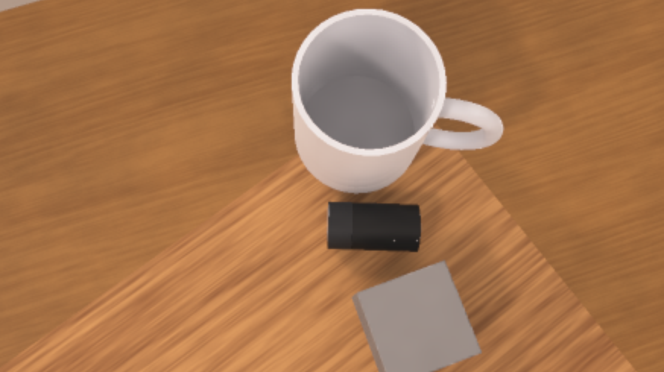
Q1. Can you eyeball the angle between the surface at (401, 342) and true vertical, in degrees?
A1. 90

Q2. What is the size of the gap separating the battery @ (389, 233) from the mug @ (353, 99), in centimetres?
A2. 0.8

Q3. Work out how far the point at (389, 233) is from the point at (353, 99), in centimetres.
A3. 8.6

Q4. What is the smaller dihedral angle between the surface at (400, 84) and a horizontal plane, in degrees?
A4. 89

